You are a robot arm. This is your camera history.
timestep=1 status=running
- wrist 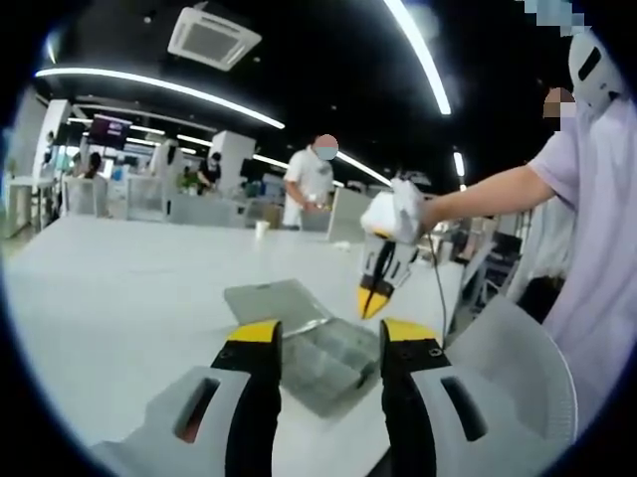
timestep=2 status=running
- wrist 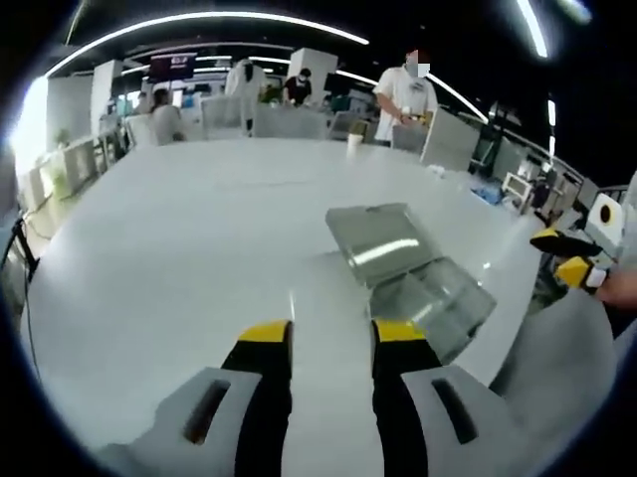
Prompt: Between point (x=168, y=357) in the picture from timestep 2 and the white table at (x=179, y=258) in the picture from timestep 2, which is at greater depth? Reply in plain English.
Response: The white table at (x=179, y=258) in the picture from timestep 2, by depth.

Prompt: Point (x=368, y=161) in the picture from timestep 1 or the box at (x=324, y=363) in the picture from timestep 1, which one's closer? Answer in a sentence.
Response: The box at (x=324, y=363) in the picture from timestep 1 sits closer.

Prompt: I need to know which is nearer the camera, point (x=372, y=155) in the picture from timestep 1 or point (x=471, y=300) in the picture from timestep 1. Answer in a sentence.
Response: That's point (x=471, y=300) in the picture from timestep 1.

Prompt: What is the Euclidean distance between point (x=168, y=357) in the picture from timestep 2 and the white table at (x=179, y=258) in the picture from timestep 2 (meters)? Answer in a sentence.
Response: That's roughly 0.15 m.

